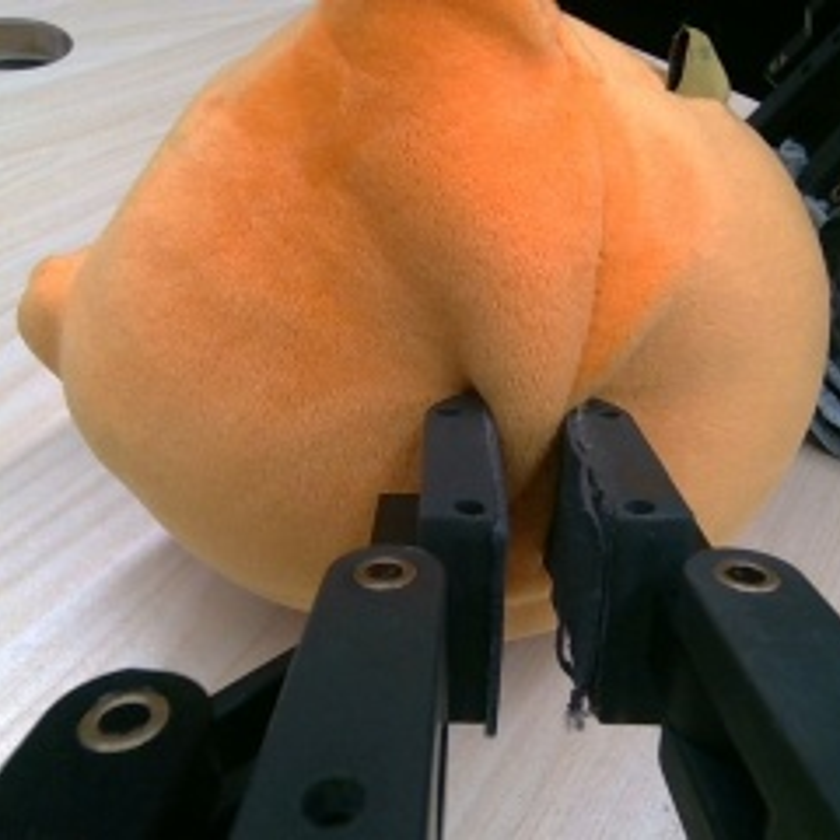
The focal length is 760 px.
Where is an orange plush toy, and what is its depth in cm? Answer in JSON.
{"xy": [418, 299], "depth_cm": 9.6}
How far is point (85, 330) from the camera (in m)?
0.111
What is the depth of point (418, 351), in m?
0.098
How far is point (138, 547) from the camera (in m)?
0.174
